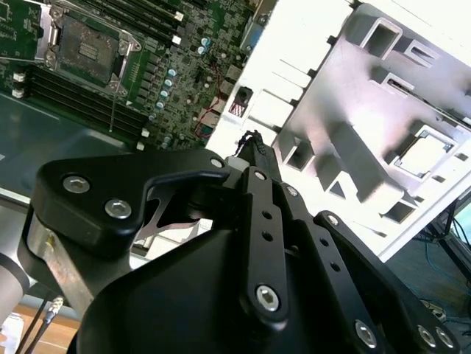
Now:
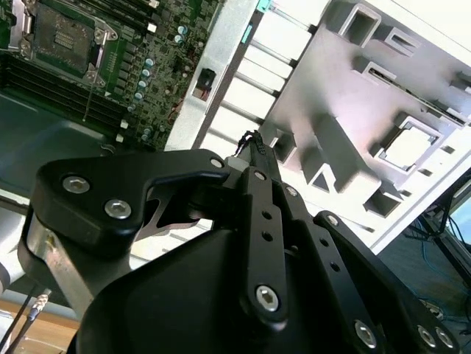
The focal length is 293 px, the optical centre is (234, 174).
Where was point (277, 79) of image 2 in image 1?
[296, 88]
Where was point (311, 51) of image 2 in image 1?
[330, 61]
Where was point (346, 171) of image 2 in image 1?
[368, 180]
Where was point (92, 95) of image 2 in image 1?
[115, 105]
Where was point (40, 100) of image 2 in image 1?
[62, 109]
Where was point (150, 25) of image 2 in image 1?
[175, 37]
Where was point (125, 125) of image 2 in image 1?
[146, 134]
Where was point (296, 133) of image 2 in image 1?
[313, 141]
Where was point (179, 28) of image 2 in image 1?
[203, 40]
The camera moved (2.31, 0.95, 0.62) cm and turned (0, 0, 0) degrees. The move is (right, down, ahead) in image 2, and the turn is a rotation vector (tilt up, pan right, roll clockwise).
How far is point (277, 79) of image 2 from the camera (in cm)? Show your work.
In image 1: (296, 88)
Lens distortion: small
Corrected for the turn = (296, 88) rotated by (0, 0, 0) degrees = (296, 88)
Disparity in x = 296 − 277 = 19 px
Pixels from centre = 296 − 234 = 62 px
Depth = (focal length × move right − pixels from centre × move ahead) / disparity = (293 × 2.31 − 62 × 0.62) / 19 = (676.83 − 38.44) / 19 = 638.39 / 19 = 33.6 cm
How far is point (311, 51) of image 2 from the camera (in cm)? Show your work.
In image 1: (330, 61)
Lens distortion: small
Corrected for the turn = (330, 61) rotated by (0, 0, 0) degrees = (330, 61)
Disparity in x = 330 − 311 = 19 px
Pixels from centre = 330 − 234 = 96 px
Depth = (focal length × move right − pixels from centre × move ahead) / disparity = (293 × 2.31 − 96 × 0.62) / 19 = (676.83 − 59.52) / 19 = 617.31 / 19 = 32.5 cm
